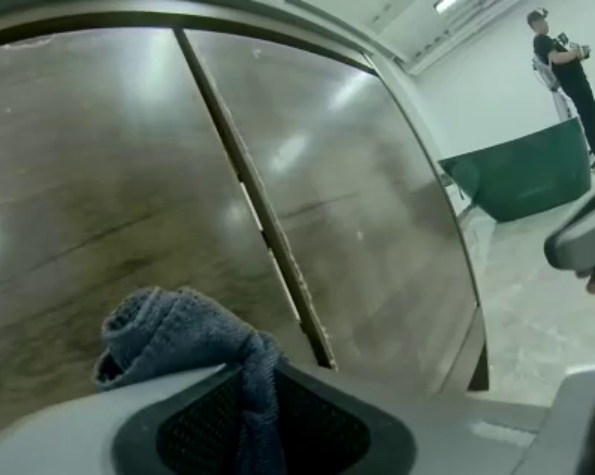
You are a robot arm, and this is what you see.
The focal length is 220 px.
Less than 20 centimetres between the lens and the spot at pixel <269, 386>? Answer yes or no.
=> yes
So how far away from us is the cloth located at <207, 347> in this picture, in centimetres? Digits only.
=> 8.9
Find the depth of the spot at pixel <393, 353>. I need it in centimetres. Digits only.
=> 18.3
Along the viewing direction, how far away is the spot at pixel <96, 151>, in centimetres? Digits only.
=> 8.8
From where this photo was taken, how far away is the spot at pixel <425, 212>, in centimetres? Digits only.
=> 29.7
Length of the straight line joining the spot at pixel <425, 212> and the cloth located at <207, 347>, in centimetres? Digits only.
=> 31.1
